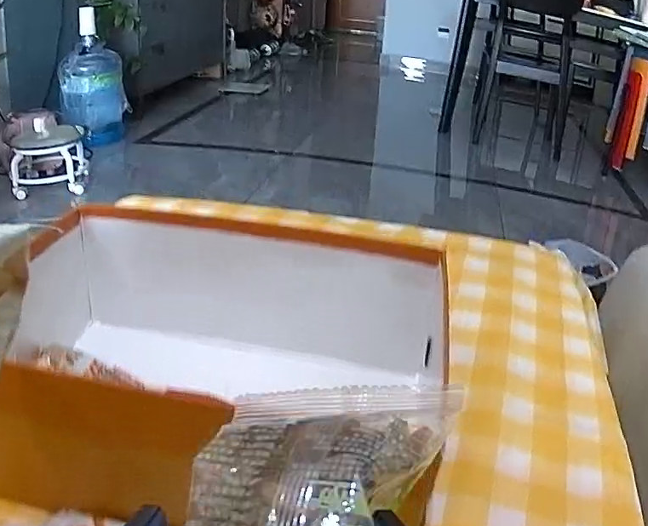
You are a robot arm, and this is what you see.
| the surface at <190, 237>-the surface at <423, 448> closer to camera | The surface at <423, 448>. |
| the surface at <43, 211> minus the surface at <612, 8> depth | -46.8 in. |
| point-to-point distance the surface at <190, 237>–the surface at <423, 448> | 14.3 in. |
